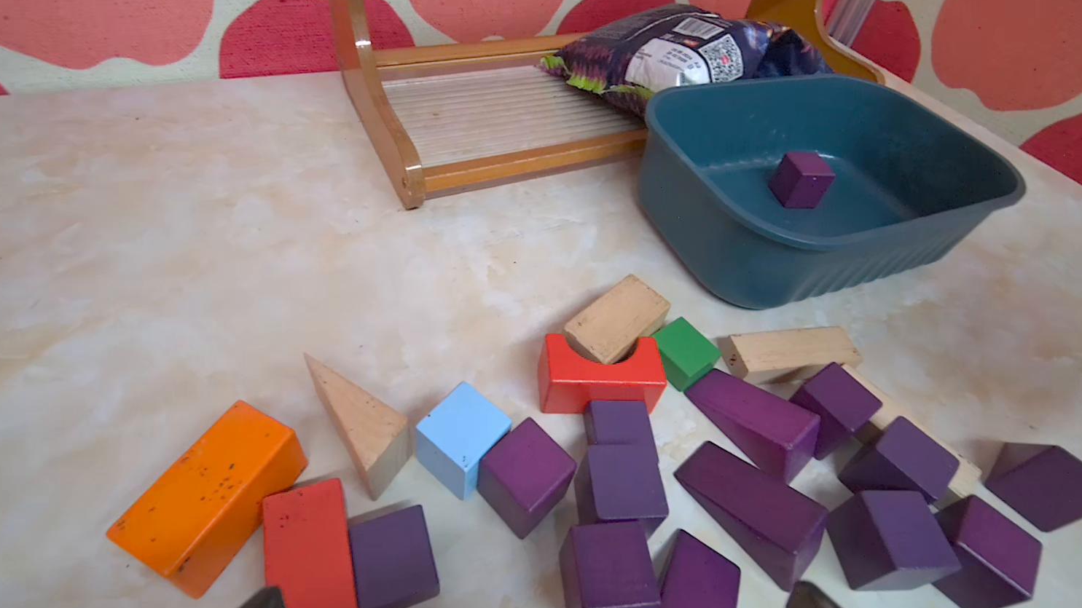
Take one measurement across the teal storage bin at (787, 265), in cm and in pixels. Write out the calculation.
True size ≈ 24.4 cm
Opposite edges: (638, 204), (1018, 171)
Apparent size = sqrt((1018 - 638)^2 + (204 - 171)^2) = 381 px
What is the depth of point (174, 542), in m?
0.17
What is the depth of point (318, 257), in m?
0.30
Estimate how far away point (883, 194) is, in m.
0.39
